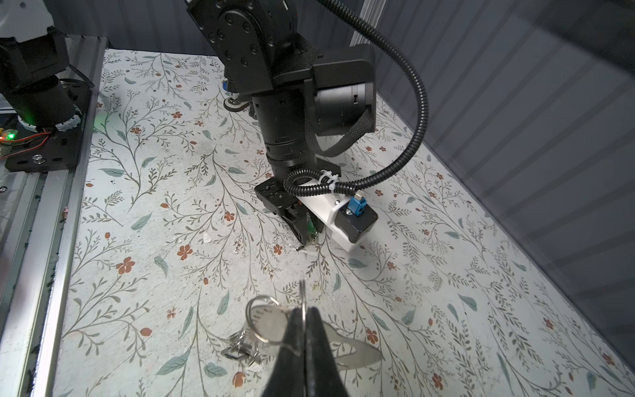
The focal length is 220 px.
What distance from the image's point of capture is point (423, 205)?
0.458m

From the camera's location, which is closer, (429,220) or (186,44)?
(429,220)

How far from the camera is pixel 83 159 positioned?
0.338 meters

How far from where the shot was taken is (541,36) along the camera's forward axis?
16.07 inches

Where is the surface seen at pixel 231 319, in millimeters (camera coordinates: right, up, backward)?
(-88, -139, -262)

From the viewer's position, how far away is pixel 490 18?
0.470m

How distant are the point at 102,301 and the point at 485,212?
672 mm

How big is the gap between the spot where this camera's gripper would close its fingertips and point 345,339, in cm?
22.3

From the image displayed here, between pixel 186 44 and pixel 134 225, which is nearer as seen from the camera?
pixel 134 225

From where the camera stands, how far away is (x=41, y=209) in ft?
0.930

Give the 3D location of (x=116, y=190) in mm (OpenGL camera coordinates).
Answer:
(-273, 3, -321)

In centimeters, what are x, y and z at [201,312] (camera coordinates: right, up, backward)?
(-12.1, -13.0, -25.9)

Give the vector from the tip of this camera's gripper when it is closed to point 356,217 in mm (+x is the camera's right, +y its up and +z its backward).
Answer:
(51, 27, -126)

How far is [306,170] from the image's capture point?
25.1 centimetres

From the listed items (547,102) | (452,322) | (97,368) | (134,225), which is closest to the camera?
(97,368)

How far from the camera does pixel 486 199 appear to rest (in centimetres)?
52.9

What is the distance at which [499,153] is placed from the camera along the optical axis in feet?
1.612

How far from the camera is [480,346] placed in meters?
0.314

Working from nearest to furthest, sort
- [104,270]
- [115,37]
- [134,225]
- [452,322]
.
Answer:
[104,270]
[134,225]
[452,322]
[115,37]

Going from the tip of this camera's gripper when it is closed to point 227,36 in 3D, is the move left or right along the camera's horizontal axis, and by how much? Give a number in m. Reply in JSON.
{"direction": "left", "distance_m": 0.062}

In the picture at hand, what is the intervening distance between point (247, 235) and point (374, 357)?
8.76 inches

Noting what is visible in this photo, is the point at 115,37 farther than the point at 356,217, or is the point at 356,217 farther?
the point at 115,37

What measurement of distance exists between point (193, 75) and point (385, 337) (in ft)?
2.063

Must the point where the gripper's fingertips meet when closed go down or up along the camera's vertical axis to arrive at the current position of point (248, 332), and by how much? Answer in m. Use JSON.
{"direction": "down", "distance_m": 0.101}

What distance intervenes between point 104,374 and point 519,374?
497 mm

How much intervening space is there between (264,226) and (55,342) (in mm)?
238

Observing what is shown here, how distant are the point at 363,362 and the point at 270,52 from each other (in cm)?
32.6
